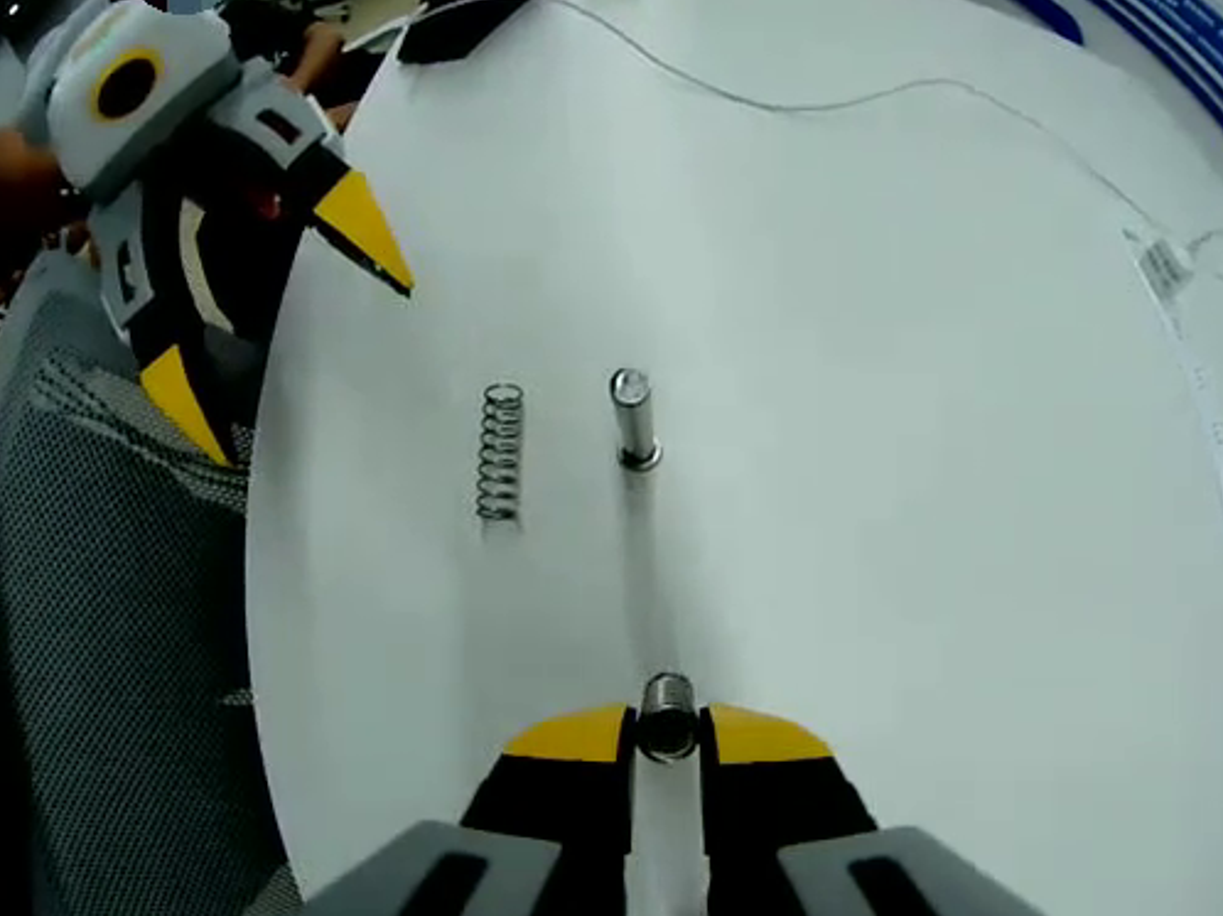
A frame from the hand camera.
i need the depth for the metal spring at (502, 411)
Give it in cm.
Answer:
19.8 cm
